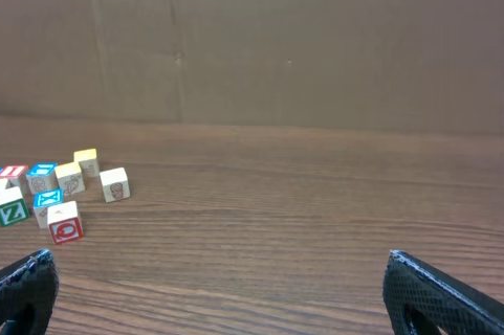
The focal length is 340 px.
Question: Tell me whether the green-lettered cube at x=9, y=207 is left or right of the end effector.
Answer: left

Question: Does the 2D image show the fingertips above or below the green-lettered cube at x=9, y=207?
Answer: below

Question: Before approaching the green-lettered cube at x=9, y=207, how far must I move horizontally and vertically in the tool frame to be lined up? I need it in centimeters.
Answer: left 24.0 and down 15.4

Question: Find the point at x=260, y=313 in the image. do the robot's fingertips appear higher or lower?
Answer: higher

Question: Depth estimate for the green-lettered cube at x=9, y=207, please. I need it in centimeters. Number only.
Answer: 38.6

